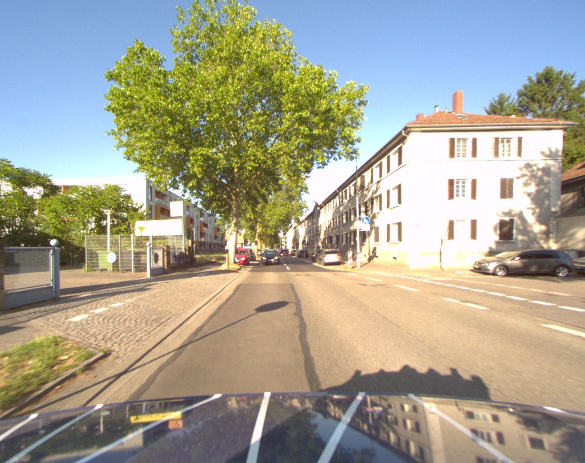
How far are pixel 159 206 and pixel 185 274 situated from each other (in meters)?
34.9

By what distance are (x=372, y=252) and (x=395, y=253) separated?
5.01 m

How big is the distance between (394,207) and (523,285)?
11301 millimetres

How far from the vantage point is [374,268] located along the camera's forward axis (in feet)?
69.5

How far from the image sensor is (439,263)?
2034 centimetres

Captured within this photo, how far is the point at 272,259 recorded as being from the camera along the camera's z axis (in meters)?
26.8

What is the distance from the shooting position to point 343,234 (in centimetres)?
3854

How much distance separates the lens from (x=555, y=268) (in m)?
15.8

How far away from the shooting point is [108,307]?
7.00 metres

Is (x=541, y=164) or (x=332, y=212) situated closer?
(x=541, y=164)

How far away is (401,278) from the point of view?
15.1 m

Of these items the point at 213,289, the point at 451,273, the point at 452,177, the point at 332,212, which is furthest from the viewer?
the point at 332,212

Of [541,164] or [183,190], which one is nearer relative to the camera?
[183,190]

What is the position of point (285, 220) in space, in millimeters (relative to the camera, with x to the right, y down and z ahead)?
(-1377, -1718, 45220)

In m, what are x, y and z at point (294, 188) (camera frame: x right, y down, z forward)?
(0.08, -6.97, 46.69)

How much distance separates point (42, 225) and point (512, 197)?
1476 inches

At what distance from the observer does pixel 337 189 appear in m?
40.5

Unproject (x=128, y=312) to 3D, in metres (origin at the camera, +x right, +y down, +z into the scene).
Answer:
(-4.14, 2.03, 6.54)

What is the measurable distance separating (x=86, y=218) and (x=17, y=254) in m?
15.8

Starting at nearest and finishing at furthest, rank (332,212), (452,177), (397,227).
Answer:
(452,177) < (397,227) < (332,212)

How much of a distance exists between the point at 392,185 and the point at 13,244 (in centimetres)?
3306

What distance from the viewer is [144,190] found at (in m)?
42.7

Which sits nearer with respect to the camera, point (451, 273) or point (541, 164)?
point (451, 273)
